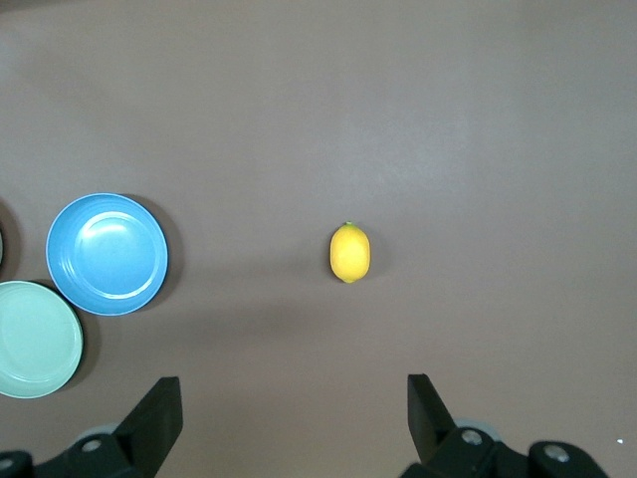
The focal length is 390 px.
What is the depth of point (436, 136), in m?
0.600
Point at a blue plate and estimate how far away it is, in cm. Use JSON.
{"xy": [108, 253], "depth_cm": 63.3}
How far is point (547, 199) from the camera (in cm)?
60.2
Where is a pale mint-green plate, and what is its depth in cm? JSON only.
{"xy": [35, 339], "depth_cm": 65.2}
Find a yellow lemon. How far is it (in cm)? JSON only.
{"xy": [350, 253], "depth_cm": 56.7}
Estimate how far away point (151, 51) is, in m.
0.606
